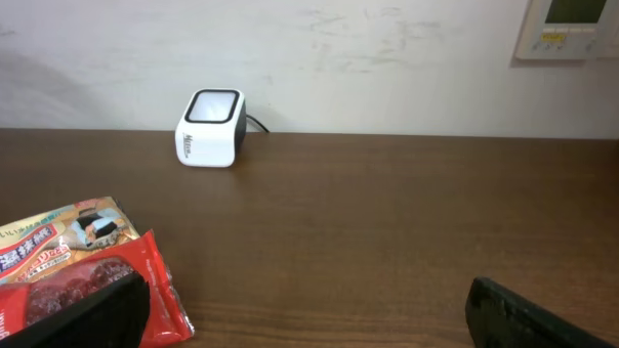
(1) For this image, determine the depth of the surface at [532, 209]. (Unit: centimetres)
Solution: 42.5 cm
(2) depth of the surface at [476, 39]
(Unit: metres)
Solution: 0.554 m
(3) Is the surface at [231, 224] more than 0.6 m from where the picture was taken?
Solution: no
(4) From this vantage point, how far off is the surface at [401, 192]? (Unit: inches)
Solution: 17.9 in
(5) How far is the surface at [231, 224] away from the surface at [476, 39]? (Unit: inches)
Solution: 19.5 in
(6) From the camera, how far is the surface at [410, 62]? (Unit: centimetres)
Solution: 57.4 cm
